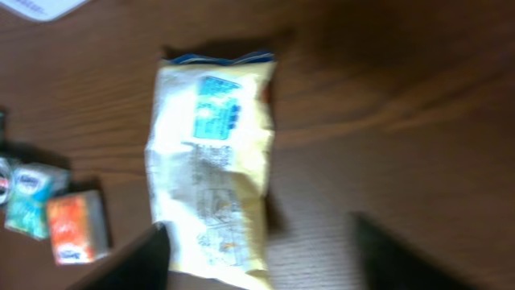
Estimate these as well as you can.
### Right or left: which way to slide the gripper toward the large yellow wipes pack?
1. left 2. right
1. left

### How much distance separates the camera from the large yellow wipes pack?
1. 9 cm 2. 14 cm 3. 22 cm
3. 22 cm

